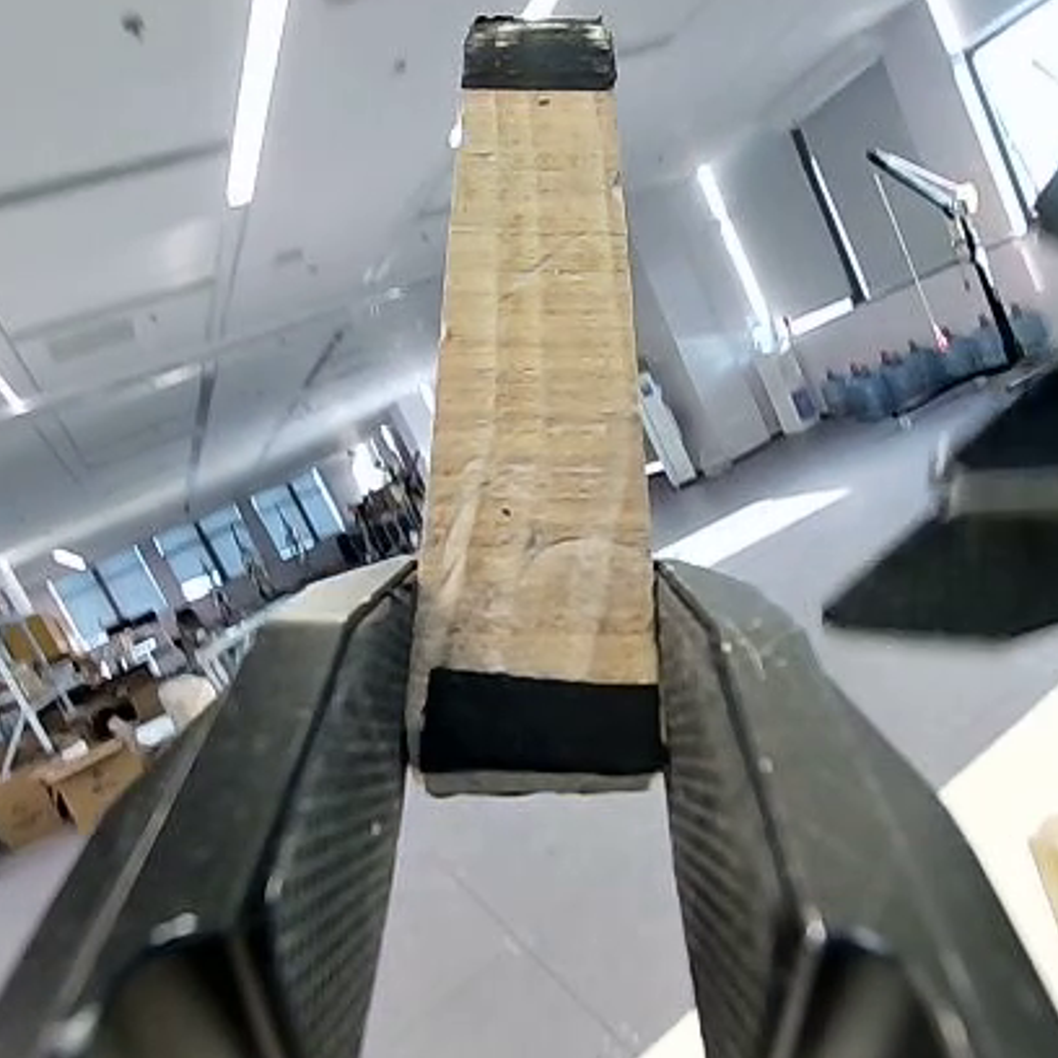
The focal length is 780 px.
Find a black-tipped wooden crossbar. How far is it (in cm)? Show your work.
Pixel: (535, 346)
Endpoints: (434, 409), (638, 399)
Size in pixels = √((638 - 434)² + (409 - 399)²) = 204 px
Physical size ≈ 2.9 cm
Distance = focal length · physical size / size in pixels = 780 · 2.9 / 204 = 11.1 cm
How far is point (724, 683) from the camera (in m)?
0.068
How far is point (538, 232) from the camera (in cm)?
12.5
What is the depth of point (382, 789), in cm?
7.8
